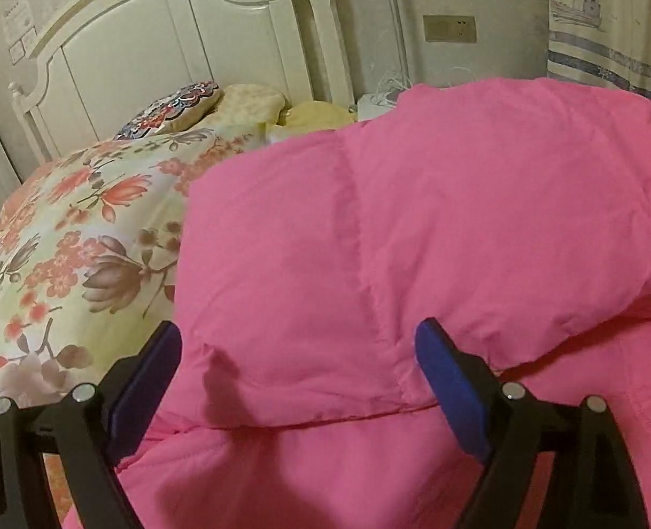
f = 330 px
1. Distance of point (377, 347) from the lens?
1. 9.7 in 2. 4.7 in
2
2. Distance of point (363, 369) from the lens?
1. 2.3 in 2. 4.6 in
2
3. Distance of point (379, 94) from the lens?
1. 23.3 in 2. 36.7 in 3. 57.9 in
2
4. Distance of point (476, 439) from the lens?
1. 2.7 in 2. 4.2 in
1
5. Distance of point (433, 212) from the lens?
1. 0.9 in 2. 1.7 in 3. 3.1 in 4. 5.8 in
4
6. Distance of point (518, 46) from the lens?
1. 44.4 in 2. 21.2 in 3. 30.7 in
3
